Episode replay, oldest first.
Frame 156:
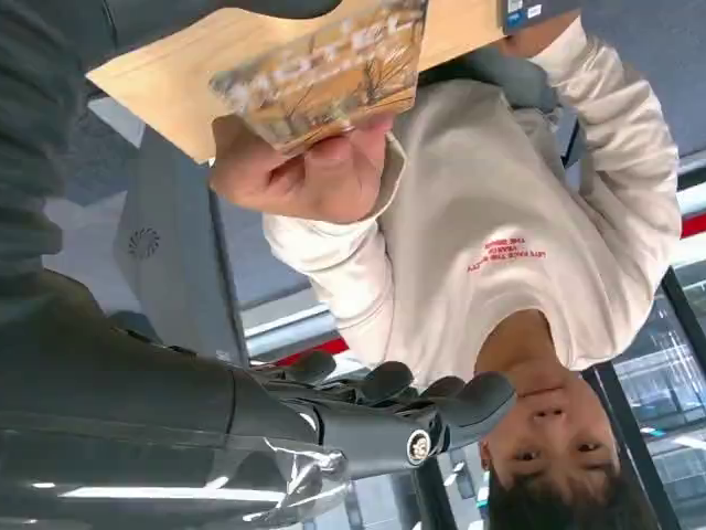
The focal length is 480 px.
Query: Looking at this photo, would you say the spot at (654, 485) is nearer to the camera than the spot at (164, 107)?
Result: No.
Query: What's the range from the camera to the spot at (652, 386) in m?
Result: Roughly 3.12 m.
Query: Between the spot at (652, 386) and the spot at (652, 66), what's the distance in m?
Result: About 2.18 m, straight-line.
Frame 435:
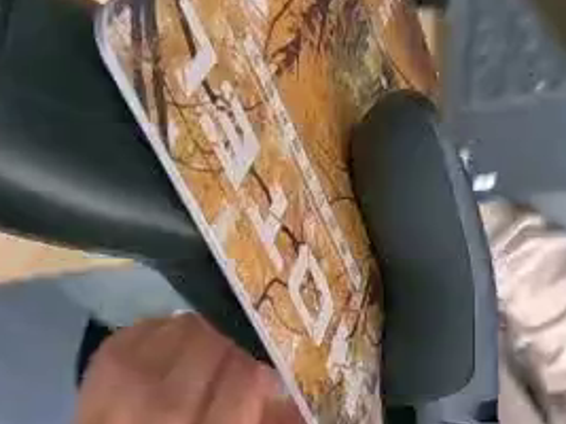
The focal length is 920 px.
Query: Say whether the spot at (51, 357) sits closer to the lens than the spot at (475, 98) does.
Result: No.
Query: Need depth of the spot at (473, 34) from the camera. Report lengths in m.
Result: Maybe 0.54 m.
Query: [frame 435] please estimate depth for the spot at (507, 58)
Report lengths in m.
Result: It's 0.56 m away.
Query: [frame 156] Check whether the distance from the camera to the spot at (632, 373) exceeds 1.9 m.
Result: Yes.
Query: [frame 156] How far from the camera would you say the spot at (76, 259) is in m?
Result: Roughly 2.43 m.
